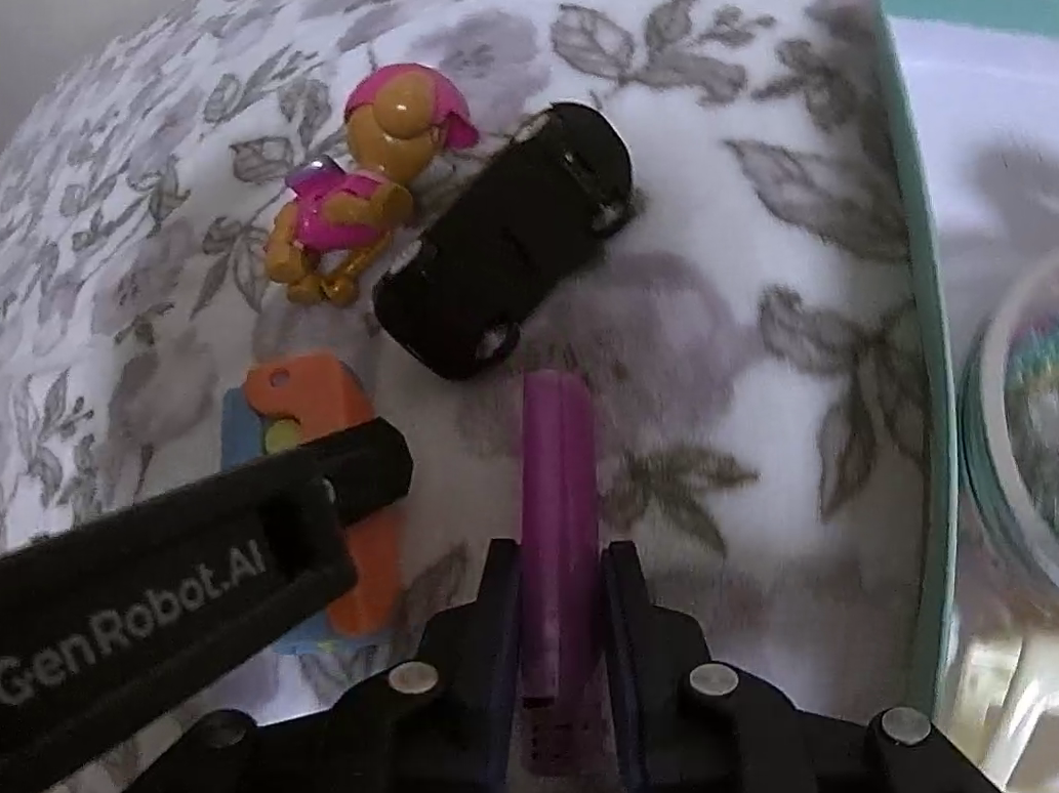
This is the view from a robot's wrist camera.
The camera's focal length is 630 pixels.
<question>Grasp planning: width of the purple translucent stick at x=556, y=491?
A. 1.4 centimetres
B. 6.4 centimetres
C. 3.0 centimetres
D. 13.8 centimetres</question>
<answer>A</answer>
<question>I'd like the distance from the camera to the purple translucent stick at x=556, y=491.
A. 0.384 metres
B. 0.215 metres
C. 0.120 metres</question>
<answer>C</answer>
